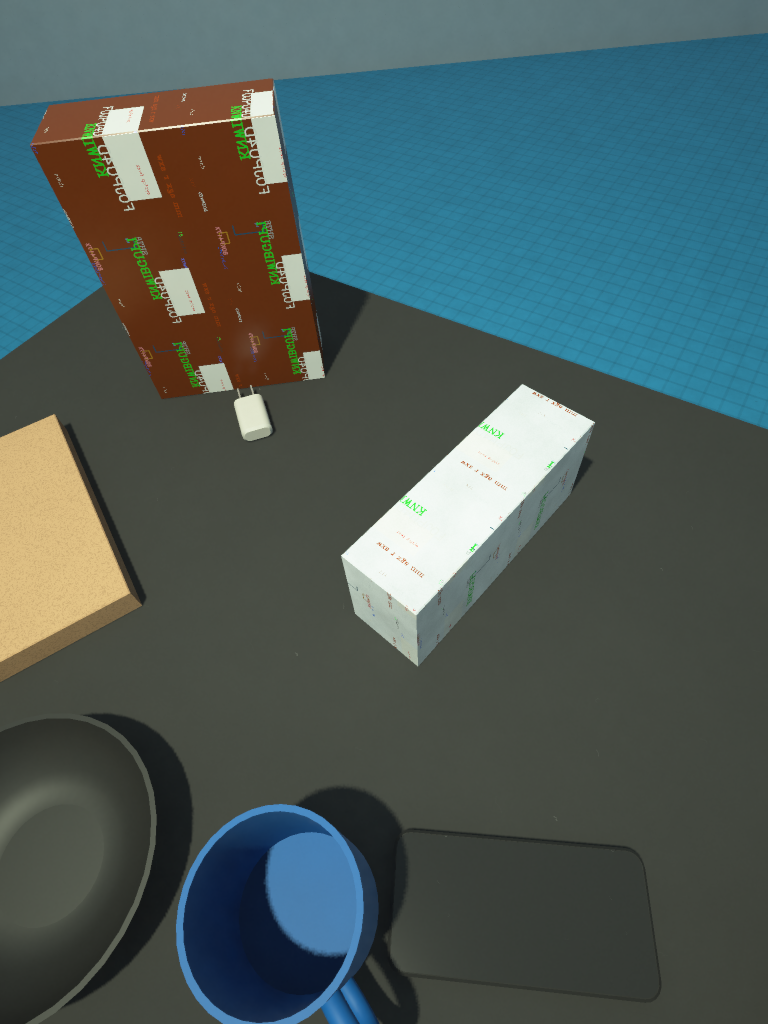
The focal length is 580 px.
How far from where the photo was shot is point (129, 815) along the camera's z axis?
13.91 inches

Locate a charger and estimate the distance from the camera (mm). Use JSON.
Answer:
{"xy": [252, 417], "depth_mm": 527}

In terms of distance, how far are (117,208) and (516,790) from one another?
18.85 inches

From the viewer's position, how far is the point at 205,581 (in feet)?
1.49

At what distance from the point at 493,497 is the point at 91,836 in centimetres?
32.3

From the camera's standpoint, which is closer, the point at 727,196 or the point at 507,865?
the point at 507,865

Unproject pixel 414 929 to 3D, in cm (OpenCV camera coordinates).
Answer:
(1.6, 22.5, 31.5)

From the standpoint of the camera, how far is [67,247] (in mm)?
1921

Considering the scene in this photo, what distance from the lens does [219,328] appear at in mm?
512

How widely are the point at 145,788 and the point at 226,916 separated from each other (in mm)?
83

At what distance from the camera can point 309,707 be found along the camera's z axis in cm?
39.4

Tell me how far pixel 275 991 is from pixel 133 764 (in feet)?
0.47

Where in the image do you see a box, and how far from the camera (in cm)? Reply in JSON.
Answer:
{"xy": [465, 521], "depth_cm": 36.6}

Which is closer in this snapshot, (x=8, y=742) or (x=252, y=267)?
(x=8, y=742)

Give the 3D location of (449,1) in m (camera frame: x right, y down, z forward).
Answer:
(0.270, -2.103, 2.404)

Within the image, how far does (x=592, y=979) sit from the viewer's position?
0.981 ft

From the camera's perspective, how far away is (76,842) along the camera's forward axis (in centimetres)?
35.3

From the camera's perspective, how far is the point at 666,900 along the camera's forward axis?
322mm

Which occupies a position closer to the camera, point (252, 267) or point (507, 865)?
point (507, 865)
